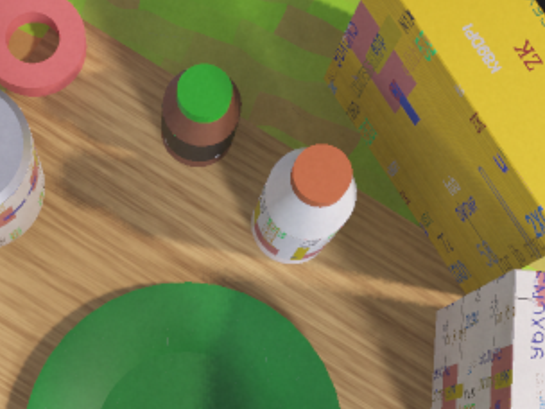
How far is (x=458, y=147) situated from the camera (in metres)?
0.69

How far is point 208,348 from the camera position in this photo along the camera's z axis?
78.9 cm

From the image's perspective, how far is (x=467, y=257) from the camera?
2.536 feet

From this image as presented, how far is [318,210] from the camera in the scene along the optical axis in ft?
2.27
